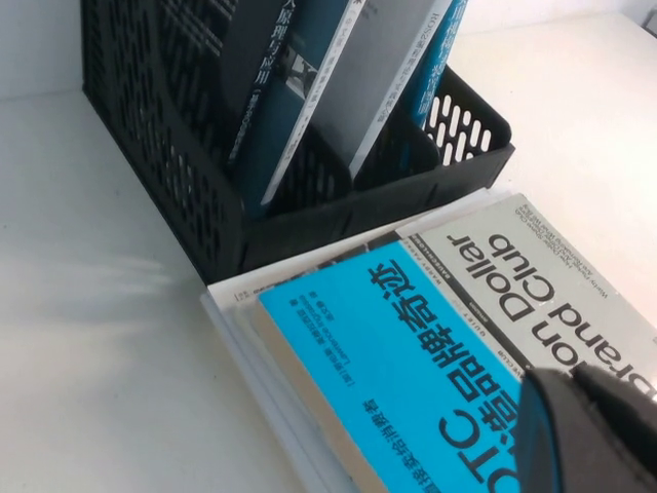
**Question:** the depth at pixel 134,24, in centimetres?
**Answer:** 41.8 cm.

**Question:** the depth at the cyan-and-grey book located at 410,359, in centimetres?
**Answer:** 34.8 cm.

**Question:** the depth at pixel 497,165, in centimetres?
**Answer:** 50.3 cm.

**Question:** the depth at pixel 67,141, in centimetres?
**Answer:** 50.7 cm.

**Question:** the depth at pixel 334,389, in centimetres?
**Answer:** 32.3 cm.

